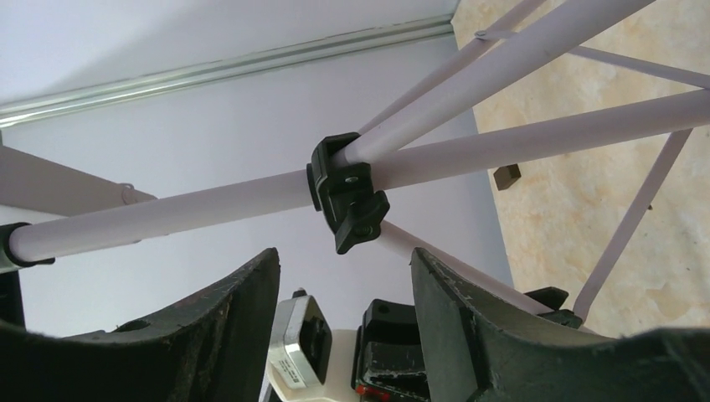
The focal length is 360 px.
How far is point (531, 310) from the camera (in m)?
0.21
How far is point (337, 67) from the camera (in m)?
0.72
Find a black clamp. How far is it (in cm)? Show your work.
Position in the image: (353, 205)
Edges: (323, 139), (367, 241)
Span in pixels = √((367 − 323)² + (241 − 139)²) = 111 px
Actual span ≈ 5.1 cm
Distance from the camera = focal length × actual span ÷ span in pixels = 360 × 5.1 ÷ 111 = 16.5 cm
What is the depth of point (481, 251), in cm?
68.2
